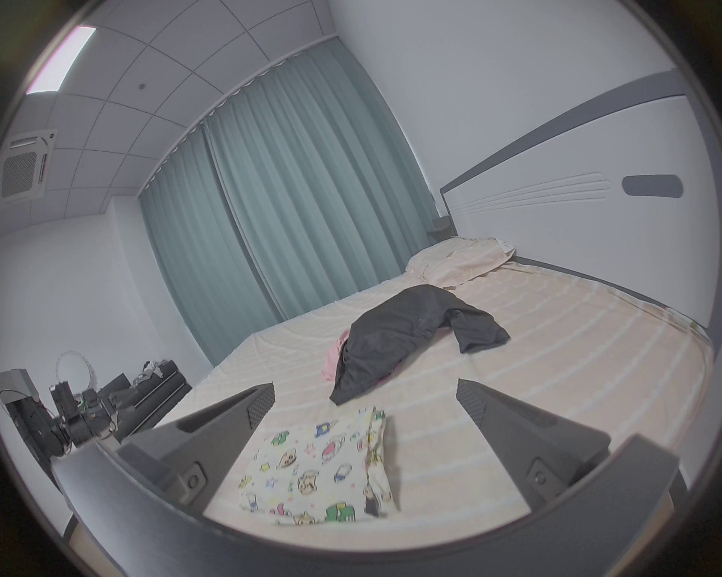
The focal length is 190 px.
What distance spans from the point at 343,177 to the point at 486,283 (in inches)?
54.67

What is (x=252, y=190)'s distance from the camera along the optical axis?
5.198 feet

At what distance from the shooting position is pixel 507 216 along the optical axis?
0.664 m

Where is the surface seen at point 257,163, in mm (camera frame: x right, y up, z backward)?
(-970, 1191, -1510)

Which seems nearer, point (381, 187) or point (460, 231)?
point (460, 231)

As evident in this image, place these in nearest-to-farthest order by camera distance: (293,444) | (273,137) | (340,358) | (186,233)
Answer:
1. (293,444)
2. (340,358)
3. (273,137)
4. (186,233)

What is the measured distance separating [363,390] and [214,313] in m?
2.323

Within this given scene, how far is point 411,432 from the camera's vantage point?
0.307 meters

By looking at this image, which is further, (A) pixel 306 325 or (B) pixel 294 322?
(B) pixel 294 322

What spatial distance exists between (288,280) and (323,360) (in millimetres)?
1261

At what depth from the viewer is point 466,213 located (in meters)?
1.012

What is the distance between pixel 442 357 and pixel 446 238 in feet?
4.015

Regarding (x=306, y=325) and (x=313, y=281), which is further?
(x=313, y=281)

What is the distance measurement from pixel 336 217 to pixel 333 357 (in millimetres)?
1309

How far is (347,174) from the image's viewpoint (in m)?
1.498

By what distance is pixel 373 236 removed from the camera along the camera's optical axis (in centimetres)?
162.5

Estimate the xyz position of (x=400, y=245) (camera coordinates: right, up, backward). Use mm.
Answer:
(353, 385, -1674)

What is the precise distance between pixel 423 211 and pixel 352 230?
0.641m

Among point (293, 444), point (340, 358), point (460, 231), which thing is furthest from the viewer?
point (460, 231)

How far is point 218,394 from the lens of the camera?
2.470 ft

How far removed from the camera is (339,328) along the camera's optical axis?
3.126 feet

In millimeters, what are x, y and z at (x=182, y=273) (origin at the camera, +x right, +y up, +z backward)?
(-2195, 199, -1886)

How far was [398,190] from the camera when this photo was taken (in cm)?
154.8
